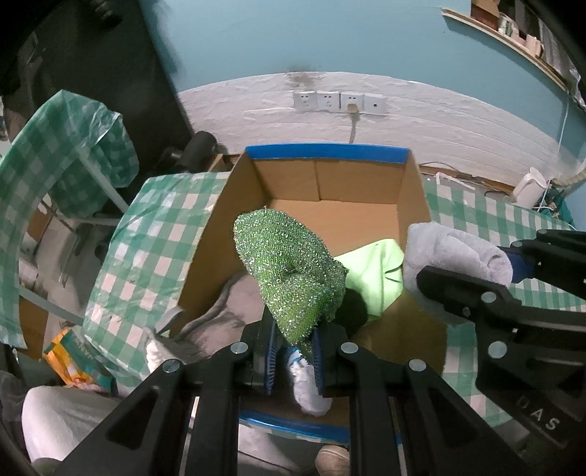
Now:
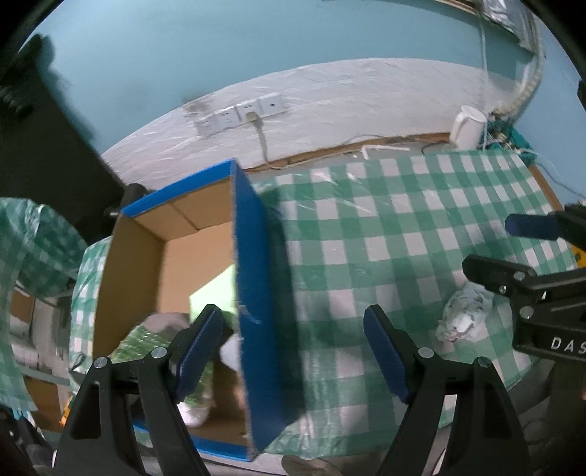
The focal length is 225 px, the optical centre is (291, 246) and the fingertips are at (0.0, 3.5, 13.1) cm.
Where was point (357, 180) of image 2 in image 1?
[469, 208]
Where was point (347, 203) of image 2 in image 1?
[461, 224]
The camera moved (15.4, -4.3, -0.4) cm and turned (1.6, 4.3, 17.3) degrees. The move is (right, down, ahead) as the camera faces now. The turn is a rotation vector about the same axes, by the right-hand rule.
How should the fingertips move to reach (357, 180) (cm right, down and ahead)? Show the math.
Same point in image 1: (469, 208)
Lens distortion: too large to triangulate
Estimated depth ≈ 33.0 cm
Right of the camera ≈ 10.3 cm
Down from the camera ≈ -10.3 cm
Offset = (right, down, depth) − fingertips = (10.3, -10.3, 33.0) − (0.0, 3.5, 13.1) = (10.3, -13.8, 19.9) cm
Would the fingertips close on that exact spot? no
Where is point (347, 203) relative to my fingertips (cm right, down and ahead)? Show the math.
Same point in image 1: (461, 224)
Lens distortion: too large to triangulate
Estimated depth ≈ 31.9 cm
Right of the camera ≈ 8.2 cm
Down from the camera ≈ -6.4 cm
Offset = (right, down, depth) − fingertips = (8.2, -6.4, 31.9) − (0.0, 3.5, 13.1) = (8.2, -9.9, 18.8) cm
Would the fingertips close on that exact spot? no
